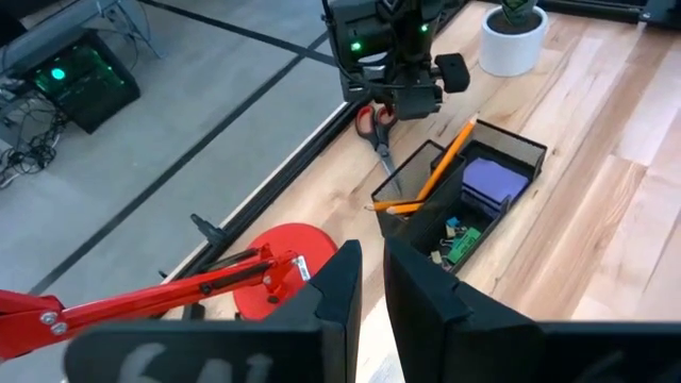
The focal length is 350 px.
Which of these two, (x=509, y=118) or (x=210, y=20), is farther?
(x=210, y=20)

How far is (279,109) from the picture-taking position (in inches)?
79.70

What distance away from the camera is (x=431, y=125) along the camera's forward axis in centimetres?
55.6

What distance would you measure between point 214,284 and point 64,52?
2.533 metres

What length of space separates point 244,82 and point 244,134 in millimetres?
511

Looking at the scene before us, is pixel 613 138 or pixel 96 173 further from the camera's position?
pixel 96 173

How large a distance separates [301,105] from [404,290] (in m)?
2.002

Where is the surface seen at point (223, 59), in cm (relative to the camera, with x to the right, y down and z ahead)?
(-86.5, -98.8, 249.4)

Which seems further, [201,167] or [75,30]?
[75,30]

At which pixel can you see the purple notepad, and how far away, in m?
(492, 182), 0.459 m

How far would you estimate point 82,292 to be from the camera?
159.0 centimetres

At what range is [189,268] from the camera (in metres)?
0.484

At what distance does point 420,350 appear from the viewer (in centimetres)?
7.1

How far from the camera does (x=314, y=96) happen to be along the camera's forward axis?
6.614 feet

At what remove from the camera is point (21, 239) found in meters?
1.890

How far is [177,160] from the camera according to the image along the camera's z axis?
6.477 ft

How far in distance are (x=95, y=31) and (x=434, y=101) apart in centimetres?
257.4

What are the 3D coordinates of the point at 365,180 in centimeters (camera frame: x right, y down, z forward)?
(3.4, -2.2, 52.2)

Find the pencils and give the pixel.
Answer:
(444, 162)

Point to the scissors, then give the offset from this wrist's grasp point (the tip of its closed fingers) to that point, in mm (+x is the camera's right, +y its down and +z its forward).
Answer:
[376,126], offset (45, -132, 457)
